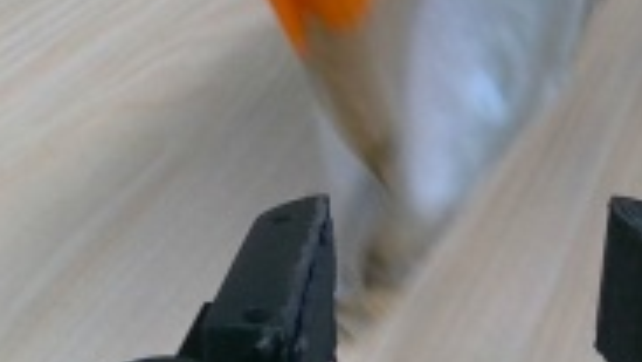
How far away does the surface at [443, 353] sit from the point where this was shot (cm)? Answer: Around 20.0 cm.
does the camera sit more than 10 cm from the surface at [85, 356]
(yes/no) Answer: Yes.
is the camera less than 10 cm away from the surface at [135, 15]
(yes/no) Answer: No.
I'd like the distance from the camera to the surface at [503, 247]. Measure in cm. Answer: Around 22.4 cm.
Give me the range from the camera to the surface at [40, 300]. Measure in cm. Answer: Around 20.4 cm.
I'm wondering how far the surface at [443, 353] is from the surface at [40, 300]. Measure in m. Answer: Around 0.106 m.
